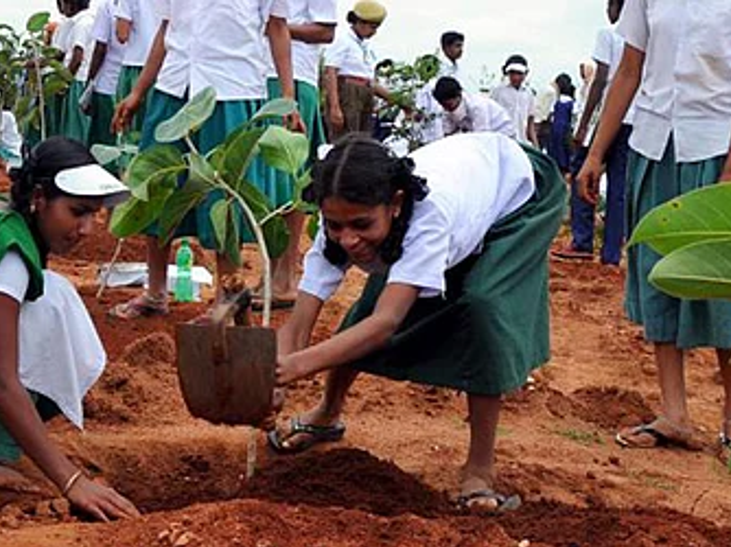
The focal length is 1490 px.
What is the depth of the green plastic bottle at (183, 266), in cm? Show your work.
Opposite edges: (184, 238), (184, 302)
Physical size ~ 24.8 cm
Size in pixels = 302 - 238 = 64 px
Depth = focal length * physical size / size in pixels = 1490 * 24.8 / 64 = 577.4 cm
